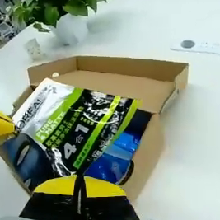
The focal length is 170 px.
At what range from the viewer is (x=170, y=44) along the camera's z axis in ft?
1.401

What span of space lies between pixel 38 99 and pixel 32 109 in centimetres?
1.5

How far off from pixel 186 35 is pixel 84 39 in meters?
0.398

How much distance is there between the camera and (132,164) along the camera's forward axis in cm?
17.4

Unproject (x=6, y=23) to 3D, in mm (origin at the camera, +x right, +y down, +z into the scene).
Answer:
(-3226, -2755, 4298)

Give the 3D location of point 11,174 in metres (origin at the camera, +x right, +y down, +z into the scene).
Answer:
(-0.208, 0.148, 0.320)

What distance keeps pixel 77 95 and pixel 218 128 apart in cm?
22.4

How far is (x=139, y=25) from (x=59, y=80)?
37.7cm

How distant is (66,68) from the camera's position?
435 mm

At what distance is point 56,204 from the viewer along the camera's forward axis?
0.070 m

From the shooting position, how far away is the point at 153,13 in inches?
23.55

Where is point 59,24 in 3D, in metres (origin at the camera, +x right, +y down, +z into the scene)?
(-0.181, -0.323, 0.577)

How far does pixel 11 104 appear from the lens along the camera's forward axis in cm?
52.7

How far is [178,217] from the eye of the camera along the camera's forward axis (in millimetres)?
184

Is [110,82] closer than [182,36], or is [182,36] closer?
[110,82]

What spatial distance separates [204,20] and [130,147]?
485 mm

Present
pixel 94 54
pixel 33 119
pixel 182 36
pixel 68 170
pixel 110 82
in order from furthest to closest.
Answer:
1. pixel 94 54
2. pixel 182 36
3. pixel 110 82
4. pixel 33 119
5. pixel 68 170

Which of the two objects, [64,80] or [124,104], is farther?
[64,80]

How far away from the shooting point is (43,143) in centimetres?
16.7

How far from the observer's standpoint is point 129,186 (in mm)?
182

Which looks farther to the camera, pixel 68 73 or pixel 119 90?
pixel 68 73

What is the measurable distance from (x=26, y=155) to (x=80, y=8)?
551 mm

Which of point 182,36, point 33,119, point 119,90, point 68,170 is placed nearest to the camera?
point 68,170
